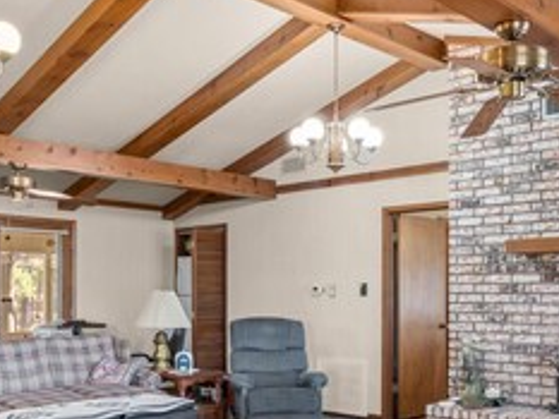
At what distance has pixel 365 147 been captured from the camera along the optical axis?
531 cm

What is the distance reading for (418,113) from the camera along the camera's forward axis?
289 inches

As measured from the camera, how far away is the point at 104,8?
210 inches

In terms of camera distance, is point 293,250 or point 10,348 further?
point 293,250

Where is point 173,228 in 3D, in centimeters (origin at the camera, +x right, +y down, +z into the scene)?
(-139, 29, 1001)

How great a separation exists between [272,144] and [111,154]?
177cm

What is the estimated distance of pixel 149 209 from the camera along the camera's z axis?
9803 mm

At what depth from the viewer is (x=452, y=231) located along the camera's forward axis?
6.59 metres

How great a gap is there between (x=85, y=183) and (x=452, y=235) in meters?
4.17

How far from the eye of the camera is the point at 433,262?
7772mm

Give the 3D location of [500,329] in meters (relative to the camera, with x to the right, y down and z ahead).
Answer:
(1.87, 1.02, 6.10)

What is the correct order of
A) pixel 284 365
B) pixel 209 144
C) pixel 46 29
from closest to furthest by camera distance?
pixel 46 29 → pixel 284 365 → pixel 209 144

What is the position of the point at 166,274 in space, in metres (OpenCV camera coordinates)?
(-1.50, 0.90, 9.97)

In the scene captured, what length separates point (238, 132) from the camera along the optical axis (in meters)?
7.94

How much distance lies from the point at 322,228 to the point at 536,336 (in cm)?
293

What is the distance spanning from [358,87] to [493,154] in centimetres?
169

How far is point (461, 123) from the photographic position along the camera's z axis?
669 centimetres

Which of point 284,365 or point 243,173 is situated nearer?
point 284,365

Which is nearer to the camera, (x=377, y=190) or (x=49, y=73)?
(x=49, y=73)

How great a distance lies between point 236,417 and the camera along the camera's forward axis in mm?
6914

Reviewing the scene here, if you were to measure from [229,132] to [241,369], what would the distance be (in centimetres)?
260

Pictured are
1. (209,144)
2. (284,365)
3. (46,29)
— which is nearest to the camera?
(46,29)

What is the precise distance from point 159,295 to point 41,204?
2685 millimetres
